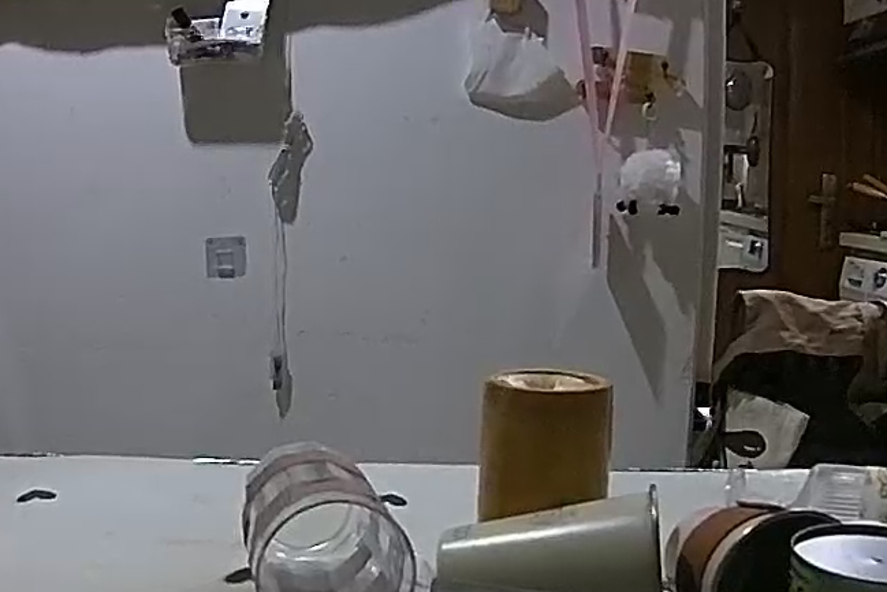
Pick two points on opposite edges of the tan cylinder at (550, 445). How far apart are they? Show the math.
True span ≈ 6.7 cm
Edge pixels: (480, 443), (610, 448)
Apparent span = √((610 - 480)² + (448 - 443)²) = 130 px
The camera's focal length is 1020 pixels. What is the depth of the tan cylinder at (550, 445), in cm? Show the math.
Distance = focal length × true span / apparent span = 1020 × 6.7 / 130 = 52.6 cm
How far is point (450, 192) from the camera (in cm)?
136.1
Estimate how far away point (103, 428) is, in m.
1.408
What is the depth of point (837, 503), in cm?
53.1
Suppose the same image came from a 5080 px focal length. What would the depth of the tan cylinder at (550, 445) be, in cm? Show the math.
Distance = focal length × true span / apparent span = 5080 × 6.7 / 130 = 261.8 cm
